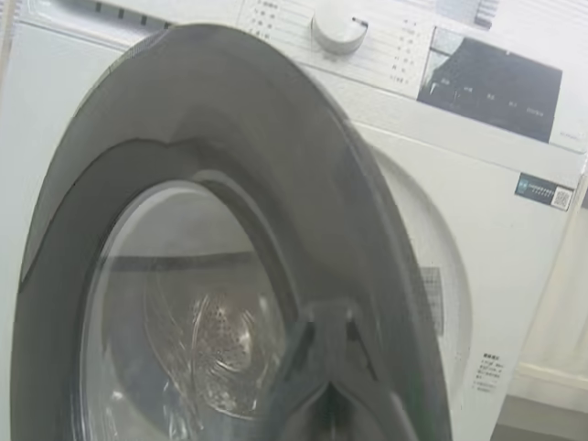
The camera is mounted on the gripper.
Along the viewing direction, how far away is the spot at x=334, y=74, in inches? A rough figure will do. Just the number.
19

Compute the norm of the vector from the spot at x=10, y=261 to the spot at x=459, y=289. Report lengths in inches. A rough figure will do. Just the number.
19

Let me know the depth of the spot at x=57, y=61. Report lengths in inches. A rough figure will do. Just the number.
19

How far is it from the spot at x=485, y=262 over to the spot at x=57, y=61, in inches? A rough figure will do. Just the number.
19

